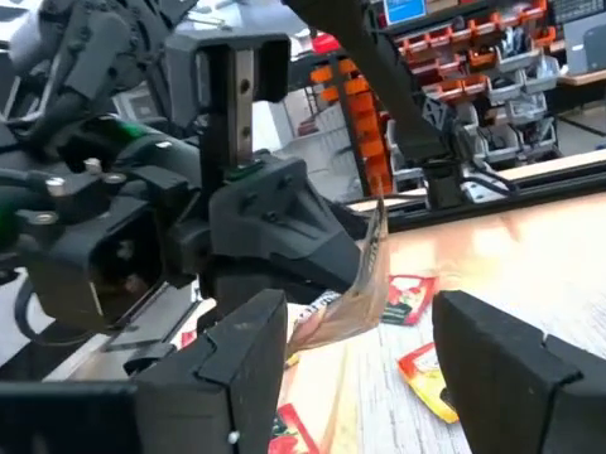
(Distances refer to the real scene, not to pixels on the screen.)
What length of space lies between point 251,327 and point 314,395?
0.291 m

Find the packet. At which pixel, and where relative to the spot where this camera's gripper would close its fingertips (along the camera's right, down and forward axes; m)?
(359, 303), offset (0.006, 0.010, 0.044)

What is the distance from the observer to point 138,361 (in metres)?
0.473

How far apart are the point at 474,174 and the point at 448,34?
1.557 m

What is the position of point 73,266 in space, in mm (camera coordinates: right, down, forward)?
(-86, 15, 156)

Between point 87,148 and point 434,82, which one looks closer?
point 87,148

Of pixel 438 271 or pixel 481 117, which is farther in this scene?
pixel 481 117

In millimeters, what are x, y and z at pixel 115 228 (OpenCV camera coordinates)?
(-76, 1, 168)

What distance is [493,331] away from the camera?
7.6 cm

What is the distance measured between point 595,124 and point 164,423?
3474 mm

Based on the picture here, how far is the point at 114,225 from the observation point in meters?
0.168

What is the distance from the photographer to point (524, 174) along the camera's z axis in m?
0.612

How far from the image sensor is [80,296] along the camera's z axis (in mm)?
164

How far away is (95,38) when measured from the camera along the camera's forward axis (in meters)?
0.213

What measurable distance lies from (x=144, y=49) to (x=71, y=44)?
0.140 feet

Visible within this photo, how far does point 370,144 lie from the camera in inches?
93.55

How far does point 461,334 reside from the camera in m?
0.086

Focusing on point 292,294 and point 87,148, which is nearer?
point 292,294
